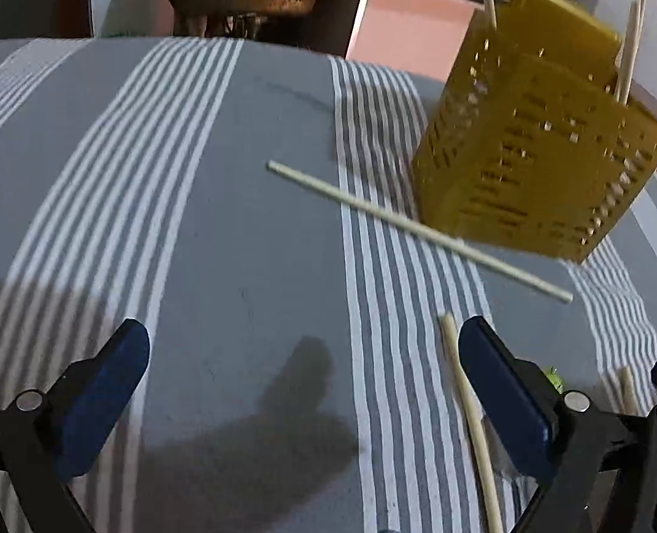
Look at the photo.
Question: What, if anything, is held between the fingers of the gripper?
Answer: Nothing

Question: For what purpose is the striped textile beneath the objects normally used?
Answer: Covering a table

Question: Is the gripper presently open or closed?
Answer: The gripper is open, with its two fingers spread well apart.

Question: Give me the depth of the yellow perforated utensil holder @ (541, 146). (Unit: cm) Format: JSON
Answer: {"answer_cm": 18.0}

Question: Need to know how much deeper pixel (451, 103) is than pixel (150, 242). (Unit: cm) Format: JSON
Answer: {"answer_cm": 3.6}

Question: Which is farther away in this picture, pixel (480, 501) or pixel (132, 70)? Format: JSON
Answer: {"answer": "pixel (132, 70)"}

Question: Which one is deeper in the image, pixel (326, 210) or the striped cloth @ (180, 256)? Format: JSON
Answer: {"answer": "pixel (326, 210)"}

